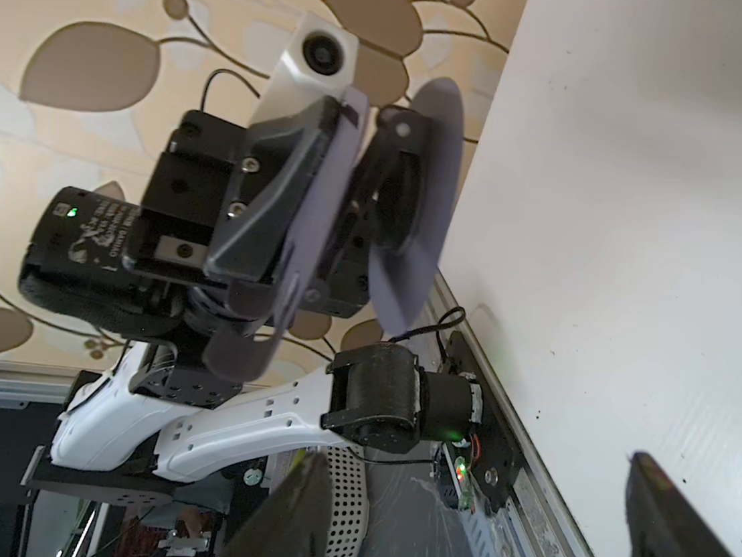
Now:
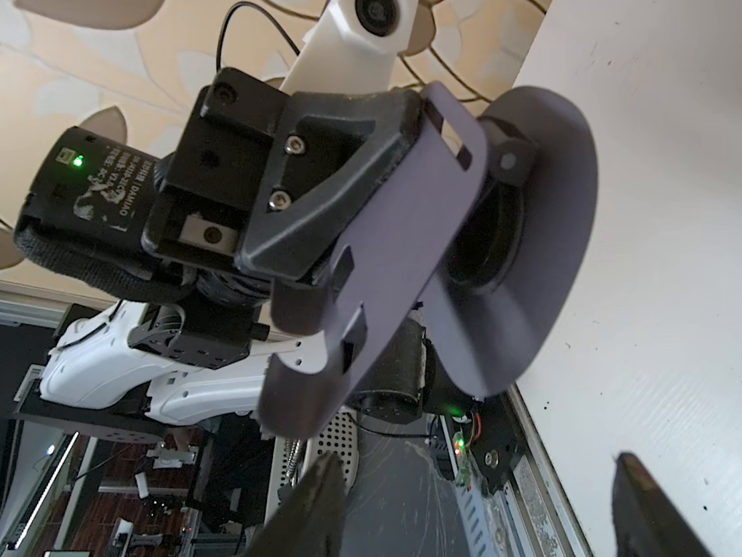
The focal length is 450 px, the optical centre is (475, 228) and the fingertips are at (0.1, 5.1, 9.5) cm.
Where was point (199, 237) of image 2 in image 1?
[172, 253]
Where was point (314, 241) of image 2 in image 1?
[265, 238]
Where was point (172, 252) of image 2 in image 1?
[149, 267]
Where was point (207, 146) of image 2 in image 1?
[176, 175]
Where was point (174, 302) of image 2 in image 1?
[164, 336]
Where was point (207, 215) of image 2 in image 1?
[179, 234]
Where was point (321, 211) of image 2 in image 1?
[267, 209]
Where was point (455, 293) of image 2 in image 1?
[386, 262]
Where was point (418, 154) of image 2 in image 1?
[338, 146]
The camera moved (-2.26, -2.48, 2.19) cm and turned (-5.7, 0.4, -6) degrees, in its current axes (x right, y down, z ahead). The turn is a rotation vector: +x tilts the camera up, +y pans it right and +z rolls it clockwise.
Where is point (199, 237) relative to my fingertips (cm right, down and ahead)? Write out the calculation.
In image 1: (172, 253)
Lens distortion: small
Without the rotation = (172, 253) rotated by (5.7, -0.4, 6) degrees = (168, 176)
Shift in y = 176 - 237 = -61 px
Pixels from centre = 176 - 228 = -52 px
Depth = (focal length * move down - pixels from centre * move ahead) / shift = (450 * (-2.48) - (-52) * 2.19) / (-61) = (-1116 - (-113.88)) / (-61) = -1002.12 / (-61) = 16.4 cm
Right of the camera = (x - centre x) * depth / focal length = (199 - 475) * 16.4 / 450 = -10.1 cm
Down from the camera = (y - centre y) * depth / focal length = (237 - 228) * 16.4 / 450 = 0.3 cm
From the fingertips = (right, down, depth) - fingertips = (-10.1, 0.3, 16.4) - (0.1, 5.1, 9.5) = (-10.2, -4.8, 6.9) cm
Would the fingertips close on that exact spot? no
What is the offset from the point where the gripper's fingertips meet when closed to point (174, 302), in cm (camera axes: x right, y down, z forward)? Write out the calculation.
In image 1: (164, 336)
Lens distortion: small
Without the rotation = (164, 336) rotated by (5.7, -0.4, 6) degrees = (157, 257)
Shift in y = 257 - 302 = -45 px
Pixels from centre = 257 - 228 = 29 px
Depth = (focal length * move down - pixels from centre * move ahead) / shift = (450 * (-2.48) - 29 * 2.19) / (-45) = (-1116 - 63.51) / (-45) = -1179.51 / (-45) = 26.2 cm
Right of the camera ~ -17.6 cm
Down from the camera ~ 4.0 cm
From the fingertips = (right, down, depth) - fingertips = (-17.6, 4.0, 26.2) - (0.1, 5.1, 9.5) = (-17.7, -1.1, 16.7) cm
Would the fingertips close on that exact spot? no
